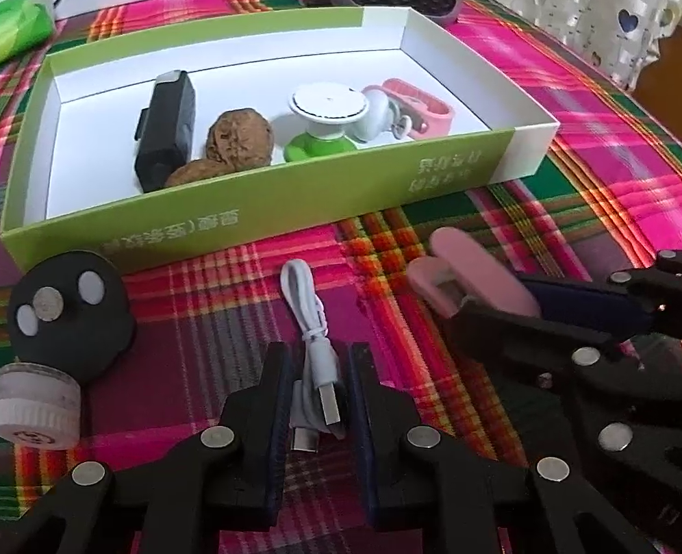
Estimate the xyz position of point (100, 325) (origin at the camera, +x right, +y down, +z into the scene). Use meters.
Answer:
(-0.071, 0.015, 0.110)

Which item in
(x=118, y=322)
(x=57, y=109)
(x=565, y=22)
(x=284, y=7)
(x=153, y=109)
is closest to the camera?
(x=118, y=322)

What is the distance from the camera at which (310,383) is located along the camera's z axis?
11.6 centimetres

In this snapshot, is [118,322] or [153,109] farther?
[153,109]

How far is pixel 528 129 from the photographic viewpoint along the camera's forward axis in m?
0.171

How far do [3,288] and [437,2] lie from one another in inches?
13.97

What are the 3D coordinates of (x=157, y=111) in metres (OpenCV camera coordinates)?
(-0.078, -0.070, 0.158)

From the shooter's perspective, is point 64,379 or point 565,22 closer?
point 64,379

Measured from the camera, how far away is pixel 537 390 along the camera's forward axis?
0.441 feet

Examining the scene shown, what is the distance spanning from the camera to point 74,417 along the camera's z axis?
9.6cm

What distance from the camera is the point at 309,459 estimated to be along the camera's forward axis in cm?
11.4

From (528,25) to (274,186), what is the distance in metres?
0.455

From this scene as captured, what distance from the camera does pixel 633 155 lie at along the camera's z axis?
247 millimetres

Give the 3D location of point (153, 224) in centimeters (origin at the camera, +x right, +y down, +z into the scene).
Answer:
(-6.0, -1.6, 12.6)

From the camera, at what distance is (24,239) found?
105mm

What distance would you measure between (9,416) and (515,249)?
192 mm

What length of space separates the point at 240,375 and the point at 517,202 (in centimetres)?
15.0

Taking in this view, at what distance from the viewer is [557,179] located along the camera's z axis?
210 millimetres

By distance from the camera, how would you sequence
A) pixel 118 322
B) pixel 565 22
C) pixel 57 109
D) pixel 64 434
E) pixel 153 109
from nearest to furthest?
pixel 64 434 < pixel 118 322 < pixel 153 109 < pixel 57 109 < pixel 565 22

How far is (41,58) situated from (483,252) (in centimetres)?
34.2

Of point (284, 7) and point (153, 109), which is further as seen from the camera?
point (284, 7)

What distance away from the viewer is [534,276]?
0.132m

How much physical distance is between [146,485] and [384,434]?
0.049 m
